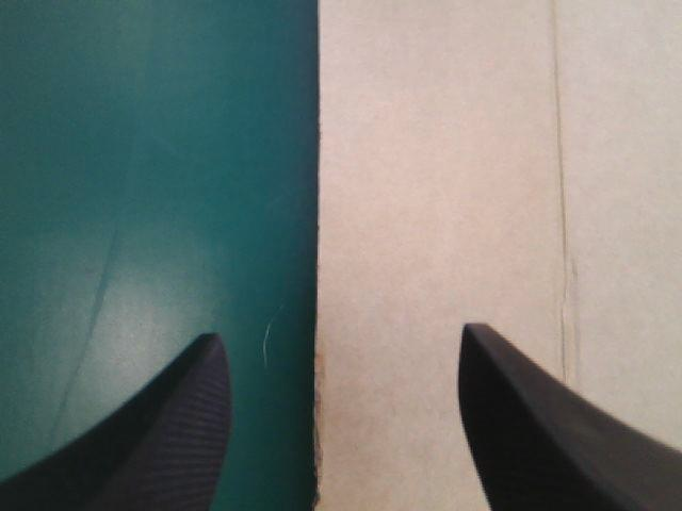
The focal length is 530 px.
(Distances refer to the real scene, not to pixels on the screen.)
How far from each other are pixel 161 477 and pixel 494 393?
57mm

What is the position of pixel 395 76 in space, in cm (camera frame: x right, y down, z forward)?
(2.5, -6.6, 22.7)

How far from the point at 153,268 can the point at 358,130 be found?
105mm

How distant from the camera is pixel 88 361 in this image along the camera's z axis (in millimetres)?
220

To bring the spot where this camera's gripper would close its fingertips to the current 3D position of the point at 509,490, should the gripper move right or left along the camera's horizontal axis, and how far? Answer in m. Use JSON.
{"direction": "right", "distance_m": 0.028}

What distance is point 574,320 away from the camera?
0.210m

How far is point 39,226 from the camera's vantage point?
0.751ft

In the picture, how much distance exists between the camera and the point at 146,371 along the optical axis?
21.9cm

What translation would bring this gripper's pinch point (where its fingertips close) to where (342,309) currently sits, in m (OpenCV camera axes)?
(0.001, 0.002, 0.096)

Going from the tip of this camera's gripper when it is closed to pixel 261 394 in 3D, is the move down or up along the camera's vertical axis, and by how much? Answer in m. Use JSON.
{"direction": "down", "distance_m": 0.036}

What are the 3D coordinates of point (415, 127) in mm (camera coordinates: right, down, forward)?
(33, -43, 224)

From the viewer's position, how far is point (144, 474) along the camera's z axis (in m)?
0.072

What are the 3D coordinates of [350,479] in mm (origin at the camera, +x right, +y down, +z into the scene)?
(5, 99, 209)

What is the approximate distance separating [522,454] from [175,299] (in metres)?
0.168

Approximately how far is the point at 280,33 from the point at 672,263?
0.619 feet

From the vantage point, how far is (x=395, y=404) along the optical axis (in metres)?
0.211

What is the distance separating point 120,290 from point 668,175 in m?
0.230

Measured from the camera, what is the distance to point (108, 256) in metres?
0.225

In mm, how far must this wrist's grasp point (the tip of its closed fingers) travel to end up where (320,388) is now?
99

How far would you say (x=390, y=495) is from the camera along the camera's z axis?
207 millimetres

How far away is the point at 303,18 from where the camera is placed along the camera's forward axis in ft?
0.772
